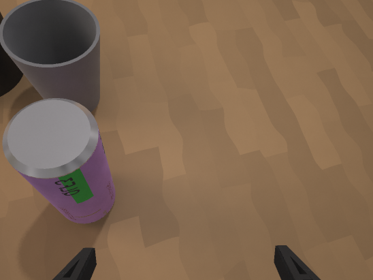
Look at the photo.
How far does the point at (x=25, y=41) lie from the point of view of this shot? No need to be exact.
=> 28 cm
Measure the straight-line distance from the point at (x=126, y=212) to the can at pixel (x=62, y=158). No need to be exact.
=> 14 cm
Please tell me the depth of the can at pixel (x=62, y=158) as seen from the camera. No need to be exact.
=> 17 cm
